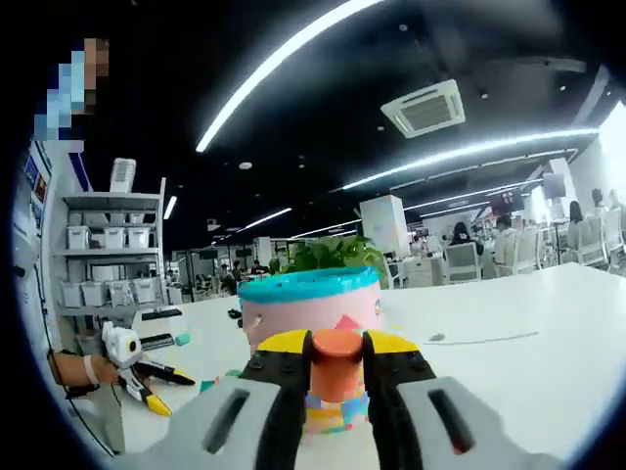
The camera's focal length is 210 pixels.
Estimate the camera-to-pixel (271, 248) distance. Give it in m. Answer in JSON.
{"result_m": 5.73}

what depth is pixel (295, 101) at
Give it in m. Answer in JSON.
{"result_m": 1.97}

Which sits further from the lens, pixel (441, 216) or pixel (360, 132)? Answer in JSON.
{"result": "pixel (441, 216)"}

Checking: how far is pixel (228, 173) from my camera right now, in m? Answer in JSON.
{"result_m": 3.27}

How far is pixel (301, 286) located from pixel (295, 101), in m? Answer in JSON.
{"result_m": 2.45}

